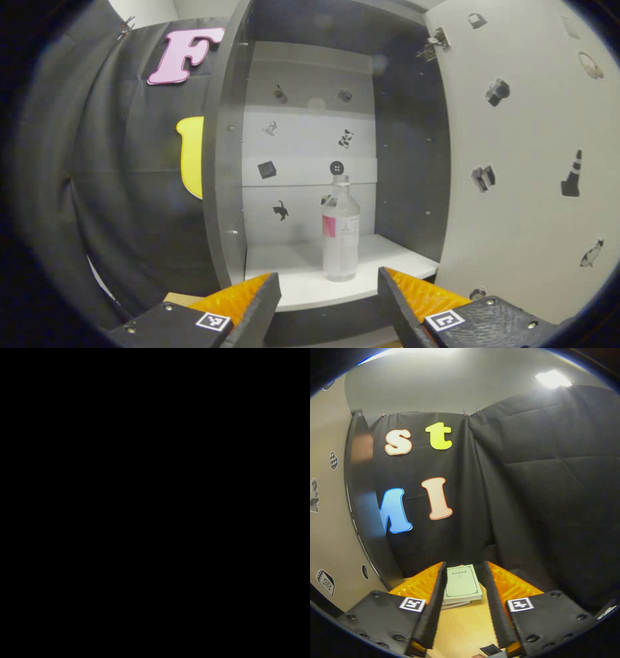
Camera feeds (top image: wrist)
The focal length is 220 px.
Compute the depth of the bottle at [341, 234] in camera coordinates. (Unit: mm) 96 mm
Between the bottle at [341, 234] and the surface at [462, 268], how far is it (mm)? 73 mm
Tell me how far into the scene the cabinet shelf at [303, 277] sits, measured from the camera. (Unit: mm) 109 mm
